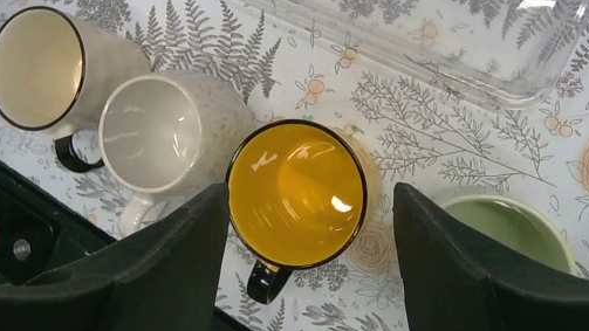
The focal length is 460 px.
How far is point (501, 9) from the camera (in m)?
0.32
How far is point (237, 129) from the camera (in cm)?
31.9
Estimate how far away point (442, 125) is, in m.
0.33
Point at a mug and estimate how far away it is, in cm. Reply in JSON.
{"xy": [54, 67], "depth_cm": 36.0}
